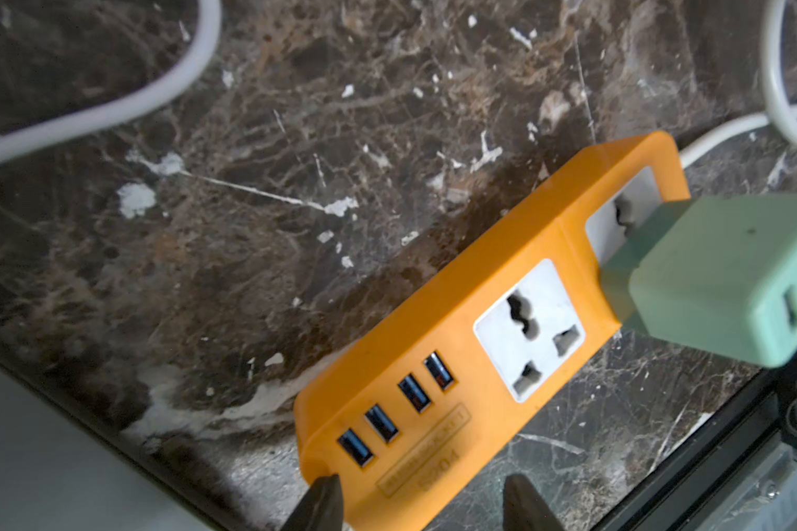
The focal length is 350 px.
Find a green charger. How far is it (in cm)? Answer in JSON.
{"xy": [730, 273], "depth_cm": 8.8}
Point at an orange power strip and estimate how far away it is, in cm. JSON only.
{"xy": [431, 393], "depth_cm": 10.4}
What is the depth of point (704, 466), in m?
0.213
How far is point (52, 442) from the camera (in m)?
0.088
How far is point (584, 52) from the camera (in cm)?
14.1
